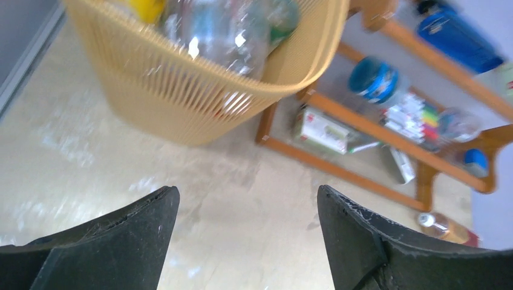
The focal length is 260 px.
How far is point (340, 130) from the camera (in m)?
0.55
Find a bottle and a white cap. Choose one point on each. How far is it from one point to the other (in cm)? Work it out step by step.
Bottle: pixel (440, 228), depth ≈ 62.8 cm
White cap: pixel (426, 217), depth ≈ 63.3 cm
Gap in the image plane ≈ 4.0 cm
Depth gap = 63.3 − 62.8 = 0.5 cm
Total distance = √(gap in the image plane² + depth gap²) = √(4.0² + 0.5²) = 4.0 cm
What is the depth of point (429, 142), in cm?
48.7
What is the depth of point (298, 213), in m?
0.53
